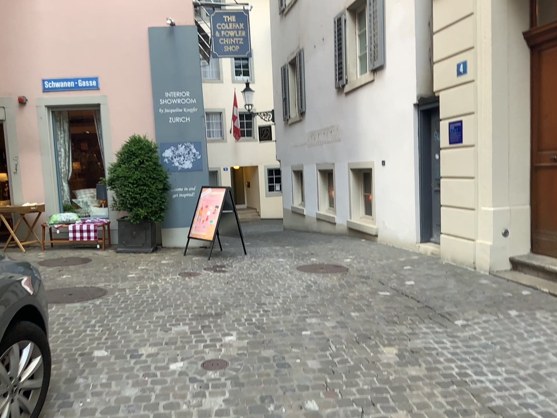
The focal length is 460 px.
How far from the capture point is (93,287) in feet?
15.6

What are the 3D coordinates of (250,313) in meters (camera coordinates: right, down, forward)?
(-0.21, 0.91, 4.03)

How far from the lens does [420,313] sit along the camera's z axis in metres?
4.05

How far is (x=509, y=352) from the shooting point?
327cm

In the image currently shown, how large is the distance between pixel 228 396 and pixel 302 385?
453mm

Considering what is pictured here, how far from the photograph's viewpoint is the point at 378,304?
4.29m

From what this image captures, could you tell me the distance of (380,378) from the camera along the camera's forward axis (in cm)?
287

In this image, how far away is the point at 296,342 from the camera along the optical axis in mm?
3414

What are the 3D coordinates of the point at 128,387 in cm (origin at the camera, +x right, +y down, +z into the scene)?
(-86, 105, 272)

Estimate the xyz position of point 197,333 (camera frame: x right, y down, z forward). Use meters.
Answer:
(-0.58, 0.95, 3.57)

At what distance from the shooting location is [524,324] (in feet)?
12.3

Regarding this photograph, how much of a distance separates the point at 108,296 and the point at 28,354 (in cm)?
222

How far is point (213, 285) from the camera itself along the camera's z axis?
4918mm

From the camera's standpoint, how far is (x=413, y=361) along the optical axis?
3111mm
